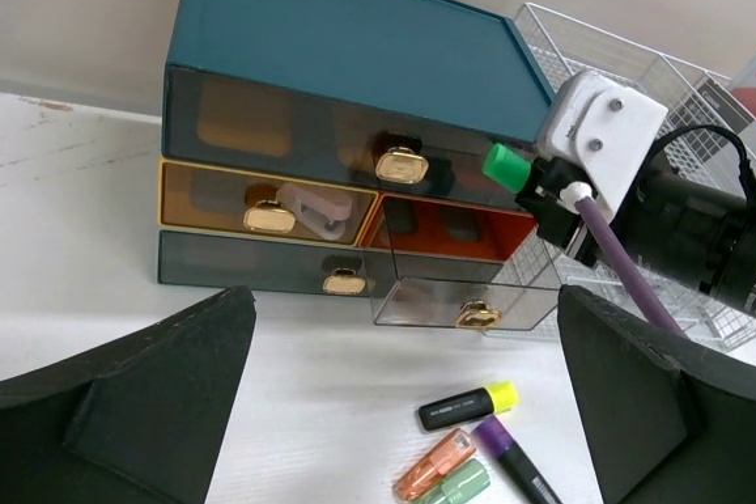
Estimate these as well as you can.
- If the only one of the green-capped marker @ (x=506, y=168) and the orange pen @ (x=458, y=445) left unmoved is the one nearest the lens, is the orange pen @ (x=458, y=445) left unmoved?
= no
- If the picture stays fixed, which way must the frame move to put the green-capped marker @ (x=506, y=168) in the centre, left or right?
= right
- Would a camera move just long enough to touch the green pen @ (x=466, y=482) be too short to touch the green-capped marker @ (x=506, y=168)?
= no
